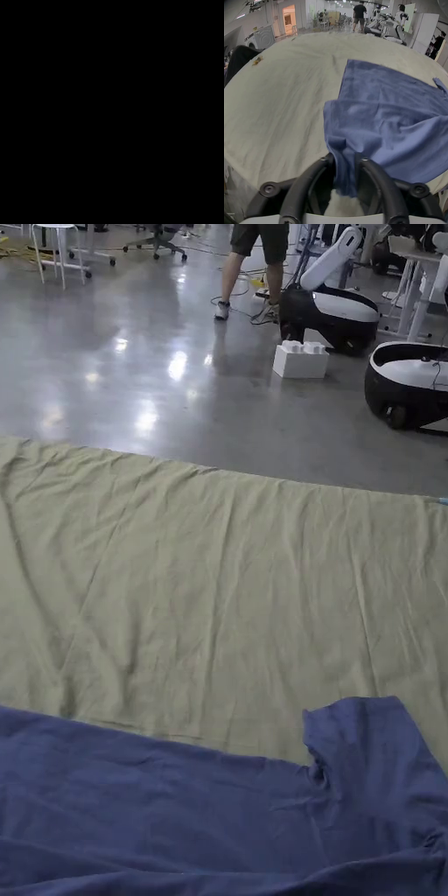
Which has the larger depth value, the shirt at (399, 114) or pixel (367, 46)? Tell me briefly.
Probably pixel (367, 46).
Distance from camera: which is greater, pixel (372, 54) or pixel (387, 144)? Tell me briefly.
Probably pixel (372, 54).
So how far away from us is pixel (384, 163) in this picture? Answer in a sentence.
It's roughly 10.8 cm from the lens.
I'd like the distance from the camera to pixel (398, 110). Answer in a sentence.
The depth is 14.8 cm.
Is pixel (384, 49) farther from the camera than pixel (289, 97)?
Yes.
